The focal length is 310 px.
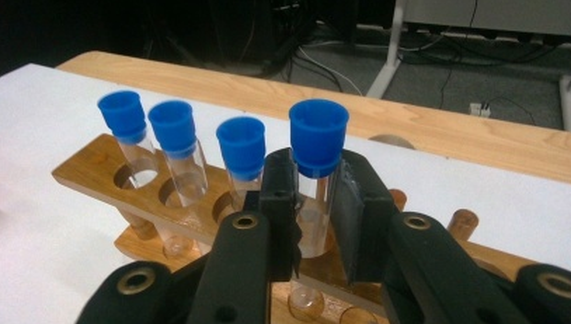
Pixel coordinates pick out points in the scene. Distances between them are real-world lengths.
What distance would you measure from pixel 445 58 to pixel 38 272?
1.87 meters

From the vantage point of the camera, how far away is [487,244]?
0.657 ft

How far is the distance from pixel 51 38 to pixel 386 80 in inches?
54.79

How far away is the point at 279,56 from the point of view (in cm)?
163.3

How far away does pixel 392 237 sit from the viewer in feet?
0.22

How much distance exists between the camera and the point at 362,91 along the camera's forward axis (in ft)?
4.87

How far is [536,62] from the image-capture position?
60.07 inches

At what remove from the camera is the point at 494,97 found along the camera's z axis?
135.5 cm

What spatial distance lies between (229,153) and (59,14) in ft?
4.61

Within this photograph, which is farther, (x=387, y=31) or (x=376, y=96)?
(x=387, y=31)

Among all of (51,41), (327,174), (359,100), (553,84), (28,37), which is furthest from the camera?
(553,84)

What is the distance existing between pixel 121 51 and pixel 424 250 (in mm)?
1615

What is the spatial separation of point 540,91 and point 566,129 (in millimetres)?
306

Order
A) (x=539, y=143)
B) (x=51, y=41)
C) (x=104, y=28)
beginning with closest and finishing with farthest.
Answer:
(x=539, y=143) → (x=51, y=41) → (x=104, y=28)

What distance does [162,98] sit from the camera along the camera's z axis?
364 mm

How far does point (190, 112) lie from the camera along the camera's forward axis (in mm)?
114

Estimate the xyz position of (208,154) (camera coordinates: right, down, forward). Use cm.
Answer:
(-7.2, -0.7, 28.5)

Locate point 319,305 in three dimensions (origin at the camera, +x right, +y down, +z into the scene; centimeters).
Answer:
(1.8, 7.7, 16.5)

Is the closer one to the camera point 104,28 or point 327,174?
point 327,174

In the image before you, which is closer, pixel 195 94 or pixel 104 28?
pixel 195 94

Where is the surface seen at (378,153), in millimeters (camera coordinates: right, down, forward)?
(81, -7, 267)

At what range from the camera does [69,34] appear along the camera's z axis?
1.15 m

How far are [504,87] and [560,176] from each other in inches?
56.01
